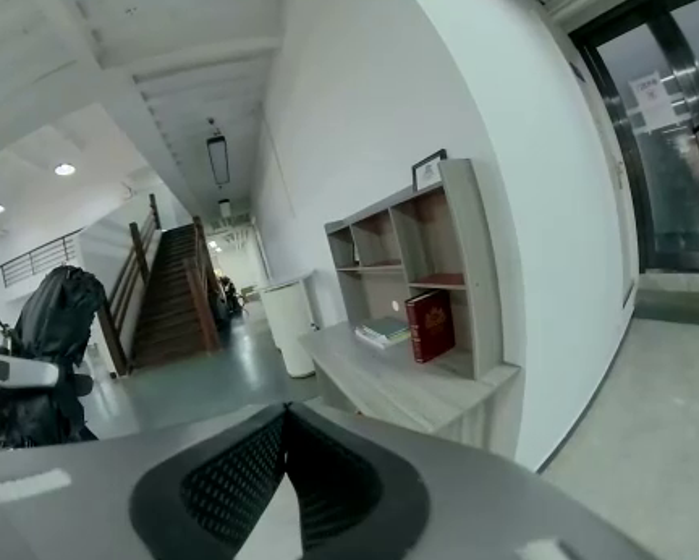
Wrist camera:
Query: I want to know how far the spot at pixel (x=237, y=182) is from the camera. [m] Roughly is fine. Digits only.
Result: 3.7
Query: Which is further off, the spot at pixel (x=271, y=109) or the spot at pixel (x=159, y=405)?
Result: spot at pixel (x=271, y=109)
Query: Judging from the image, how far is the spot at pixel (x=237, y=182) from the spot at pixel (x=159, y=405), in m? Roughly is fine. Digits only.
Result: 3.6
